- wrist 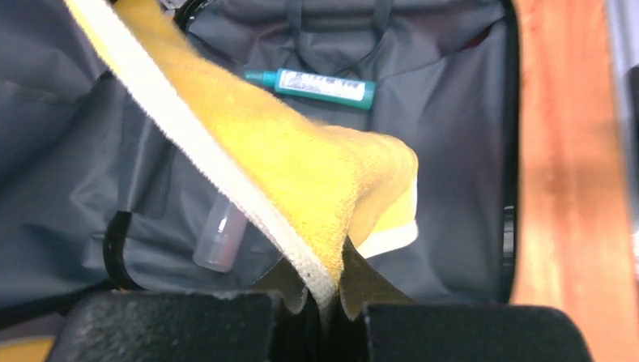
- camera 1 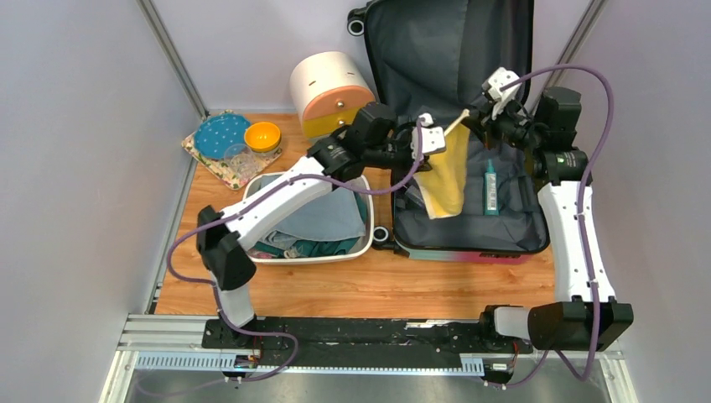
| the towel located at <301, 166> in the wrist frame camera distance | 103 mm |
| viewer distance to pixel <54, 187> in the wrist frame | 415 mm |
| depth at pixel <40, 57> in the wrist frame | 418 mm |
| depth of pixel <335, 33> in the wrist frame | 486 mm |
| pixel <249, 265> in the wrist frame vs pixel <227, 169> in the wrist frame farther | pixel <249, 265> in the wrist frame |
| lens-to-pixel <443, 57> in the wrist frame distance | 446 mm |
